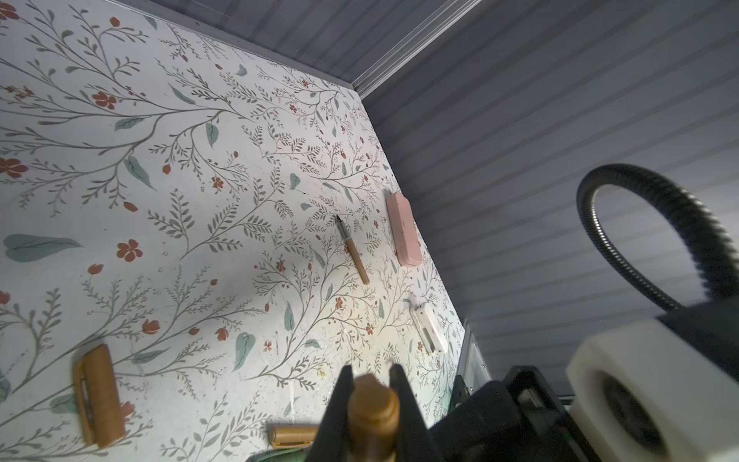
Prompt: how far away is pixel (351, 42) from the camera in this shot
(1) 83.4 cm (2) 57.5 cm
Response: (2) 57.5 cm

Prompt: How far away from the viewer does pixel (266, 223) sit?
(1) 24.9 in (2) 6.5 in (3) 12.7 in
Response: (3) 12.7 in

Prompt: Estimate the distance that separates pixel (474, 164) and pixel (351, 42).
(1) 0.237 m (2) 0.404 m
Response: (2) 0.404 m

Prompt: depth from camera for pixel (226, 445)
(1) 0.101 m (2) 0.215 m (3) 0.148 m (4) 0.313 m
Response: (2) 0.215 m

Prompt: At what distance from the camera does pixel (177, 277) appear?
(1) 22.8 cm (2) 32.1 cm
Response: (1) 22.8 cm

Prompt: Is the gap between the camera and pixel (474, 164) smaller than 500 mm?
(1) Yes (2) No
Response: (2) No

